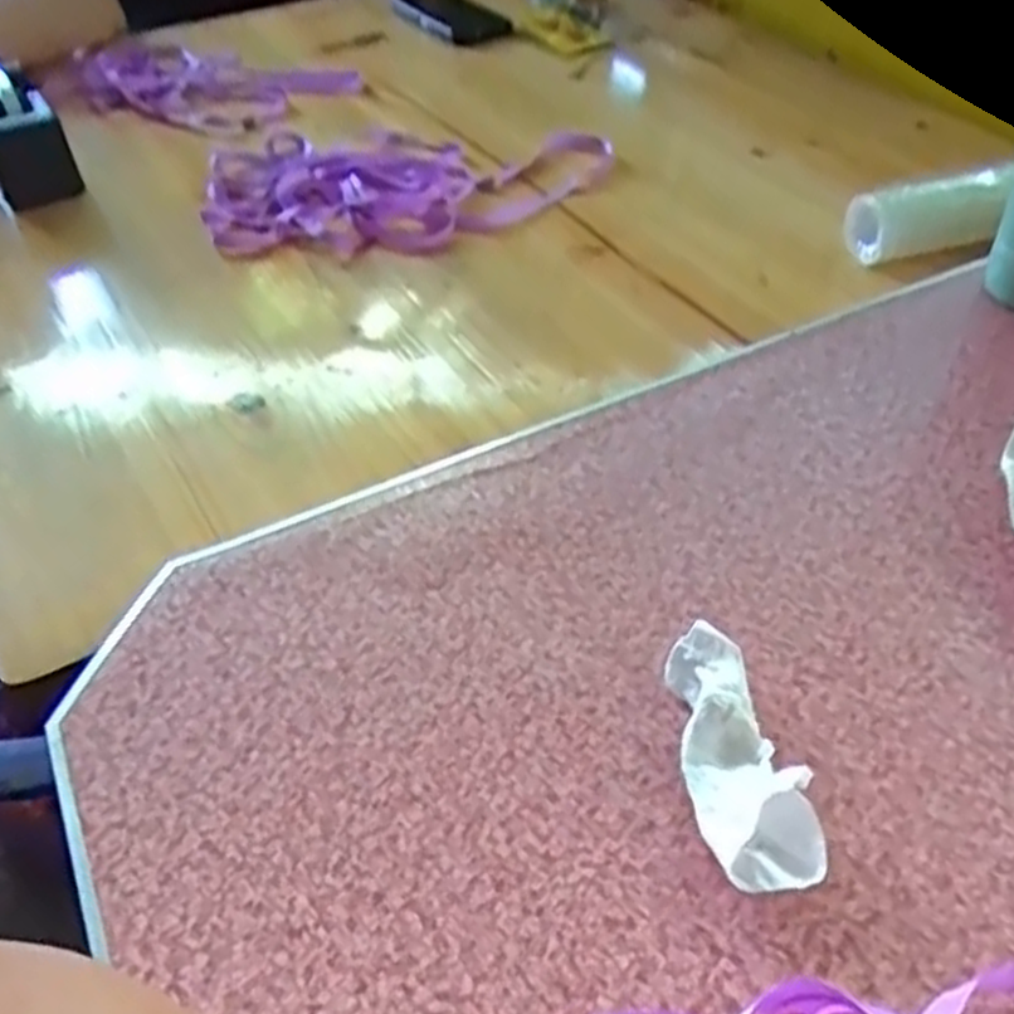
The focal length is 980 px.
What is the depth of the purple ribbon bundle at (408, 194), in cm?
75.8
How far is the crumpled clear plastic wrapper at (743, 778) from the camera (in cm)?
37.1
